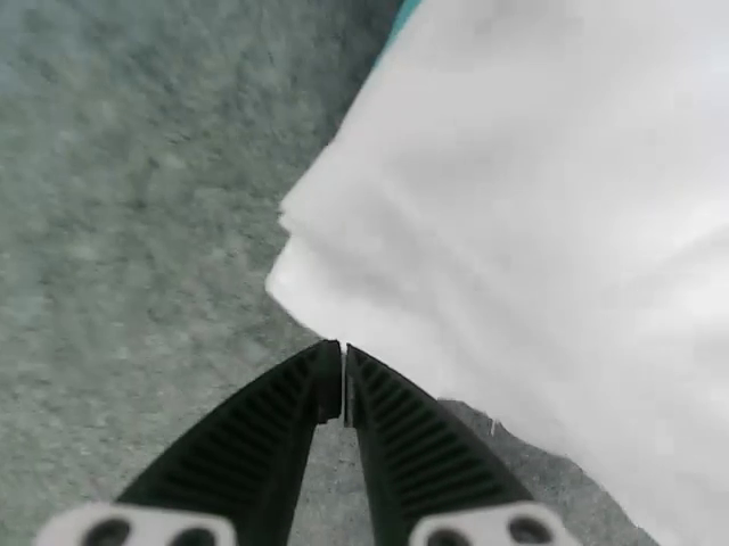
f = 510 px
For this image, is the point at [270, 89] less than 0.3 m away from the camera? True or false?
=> true
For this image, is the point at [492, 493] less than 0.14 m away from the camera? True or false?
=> true
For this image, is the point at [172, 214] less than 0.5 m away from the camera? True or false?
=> true
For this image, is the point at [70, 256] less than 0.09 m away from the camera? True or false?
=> false
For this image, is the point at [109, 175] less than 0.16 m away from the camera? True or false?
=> false
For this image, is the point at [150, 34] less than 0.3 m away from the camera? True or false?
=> true
